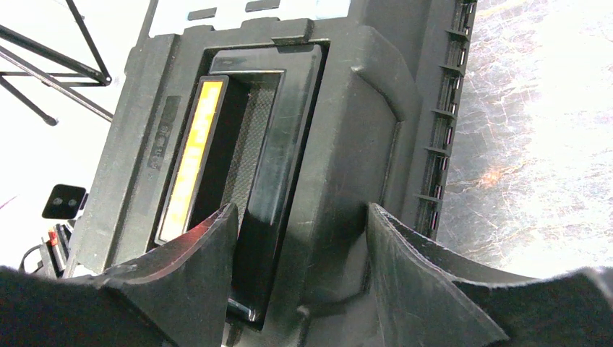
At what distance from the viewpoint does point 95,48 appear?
1.850ft

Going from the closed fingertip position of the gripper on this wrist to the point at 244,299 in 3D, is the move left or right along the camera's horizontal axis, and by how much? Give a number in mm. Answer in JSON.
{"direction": "left", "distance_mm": 23}

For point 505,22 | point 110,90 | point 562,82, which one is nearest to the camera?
point 562,82

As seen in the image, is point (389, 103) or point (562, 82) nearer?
point (389, 103)

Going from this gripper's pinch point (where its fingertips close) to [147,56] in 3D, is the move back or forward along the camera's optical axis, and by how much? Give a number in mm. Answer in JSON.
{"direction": "forward", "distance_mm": 43}

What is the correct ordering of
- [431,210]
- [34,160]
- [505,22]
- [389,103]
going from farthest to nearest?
[34,160] → [505,22] → [431,210] → [389,103]

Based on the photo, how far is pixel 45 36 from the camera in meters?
0.703

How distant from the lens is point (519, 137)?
269 mm

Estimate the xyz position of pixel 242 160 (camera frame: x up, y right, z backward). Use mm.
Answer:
(7, -31, -156)

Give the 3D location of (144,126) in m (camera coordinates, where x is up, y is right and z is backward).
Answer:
(0.028, -0.090, -0.175)

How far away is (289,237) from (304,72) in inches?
2.78

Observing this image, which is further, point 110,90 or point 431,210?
point 110,90

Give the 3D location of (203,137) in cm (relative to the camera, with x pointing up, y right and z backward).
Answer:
(1.8, -5.0, -15.4)

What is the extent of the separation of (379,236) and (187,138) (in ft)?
0.348

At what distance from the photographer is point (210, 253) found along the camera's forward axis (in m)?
0.101

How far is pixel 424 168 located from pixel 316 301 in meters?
0.092

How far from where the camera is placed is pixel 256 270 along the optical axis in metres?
0.126

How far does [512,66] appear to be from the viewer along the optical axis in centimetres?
28.2

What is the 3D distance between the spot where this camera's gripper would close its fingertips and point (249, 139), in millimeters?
44

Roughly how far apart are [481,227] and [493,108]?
10.9 centimetres

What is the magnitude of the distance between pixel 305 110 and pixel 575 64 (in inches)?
10.63

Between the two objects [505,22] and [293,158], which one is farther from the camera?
[505,22]

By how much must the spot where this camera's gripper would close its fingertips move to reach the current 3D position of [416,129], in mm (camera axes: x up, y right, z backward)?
(40, 59, -12)

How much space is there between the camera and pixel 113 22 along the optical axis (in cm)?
62.7

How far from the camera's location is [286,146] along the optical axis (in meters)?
0.132

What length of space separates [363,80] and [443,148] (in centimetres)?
7.0

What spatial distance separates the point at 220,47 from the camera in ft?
0.542
